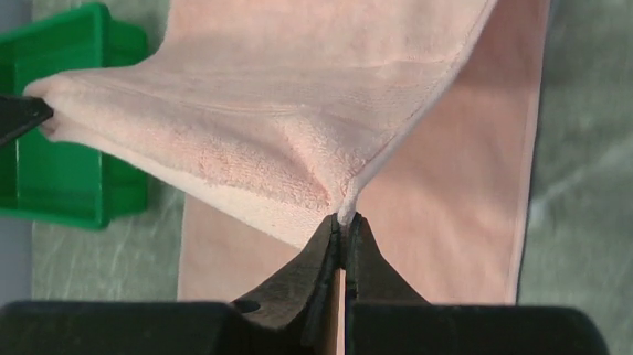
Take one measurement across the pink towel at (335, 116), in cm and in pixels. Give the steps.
Actual size ≈ 35.7 cm
Endpoints: (55, 112), (536, 119)
Apparent size = √((536 − 55)² + (119 − 112)²) = 481 px
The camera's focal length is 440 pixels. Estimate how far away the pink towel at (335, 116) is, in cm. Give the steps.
Distance = focal length × actual size ÷ apparent size = 440 × 35.7 ÷ 481 = 32.7 cm
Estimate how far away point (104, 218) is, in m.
0.456
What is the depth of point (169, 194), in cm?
49.1
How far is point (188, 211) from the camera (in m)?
0.475
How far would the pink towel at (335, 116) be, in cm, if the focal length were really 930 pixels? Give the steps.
Distance = focal length × actual size ÷ apparent size = 930 × 35.7 ÷ 481 = 69.0 cm
